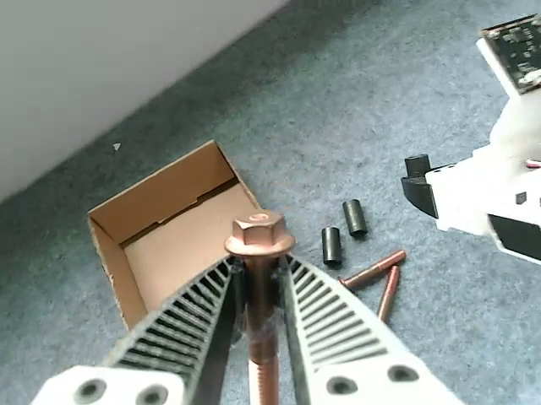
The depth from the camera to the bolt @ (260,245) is 5 inches.
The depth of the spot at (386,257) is 14 inches.
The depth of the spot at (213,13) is 19 inches.
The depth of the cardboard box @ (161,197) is 16 inches.
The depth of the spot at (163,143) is 19 inches.
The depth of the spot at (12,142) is 17 inches.
